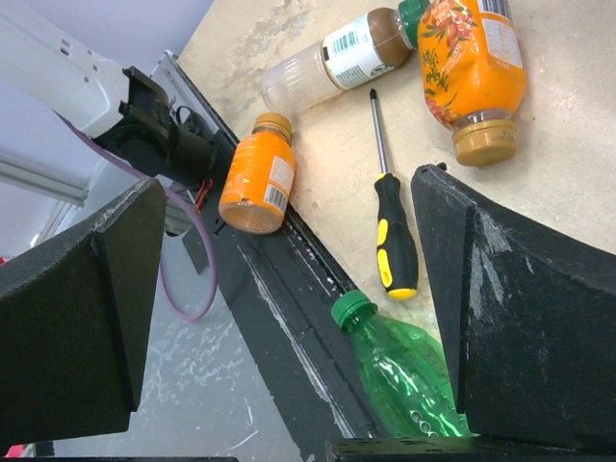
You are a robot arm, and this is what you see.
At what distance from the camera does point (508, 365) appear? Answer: 8.8 centimetres.
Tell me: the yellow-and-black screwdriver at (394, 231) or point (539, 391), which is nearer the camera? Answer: Point (539, 391).
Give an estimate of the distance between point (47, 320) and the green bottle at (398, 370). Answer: 23.4 centimetres.
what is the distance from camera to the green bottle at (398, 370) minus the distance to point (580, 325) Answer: 20.4 centimetres.
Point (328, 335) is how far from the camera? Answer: 36.3 centimetres.
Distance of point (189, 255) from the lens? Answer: 52.0 centimetres.
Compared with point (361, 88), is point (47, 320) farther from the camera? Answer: Nope.
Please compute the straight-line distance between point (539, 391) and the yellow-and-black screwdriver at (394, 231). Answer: 25.5 centimetres.
